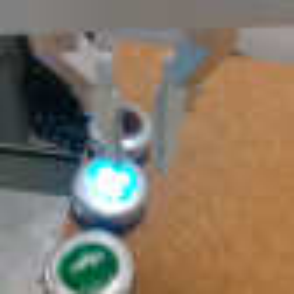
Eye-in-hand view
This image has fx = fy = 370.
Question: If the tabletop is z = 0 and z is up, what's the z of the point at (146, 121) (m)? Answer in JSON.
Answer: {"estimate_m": 0.039}

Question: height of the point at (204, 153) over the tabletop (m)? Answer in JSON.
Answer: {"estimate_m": 0.000}

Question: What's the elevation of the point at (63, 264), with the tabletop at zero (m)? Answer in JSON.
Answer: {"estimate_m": 0.038}

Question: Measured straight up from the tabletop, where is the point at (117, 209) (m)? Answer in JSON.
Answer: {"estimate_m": 0.036}

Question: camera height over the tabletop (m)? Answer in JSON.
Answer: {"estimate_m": 0.304}

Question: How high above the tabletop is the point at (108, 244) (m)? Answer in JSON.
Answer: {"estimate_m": 0.037}

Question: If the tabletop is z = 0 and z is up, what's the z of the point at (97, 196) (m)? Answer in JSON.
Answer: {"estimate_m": 0.040}

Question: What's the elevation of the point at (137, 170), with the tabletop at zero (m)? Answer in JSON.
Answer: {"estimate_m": 0.040}

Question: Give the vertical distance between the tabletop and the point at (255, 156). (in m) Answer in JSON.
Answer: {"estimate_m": 0.000}

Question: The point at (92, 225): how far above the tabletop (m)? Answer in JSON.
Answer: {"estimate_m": 0.015}

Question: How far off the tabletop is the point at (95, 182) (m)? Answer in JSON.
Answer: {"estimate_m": 0.043}

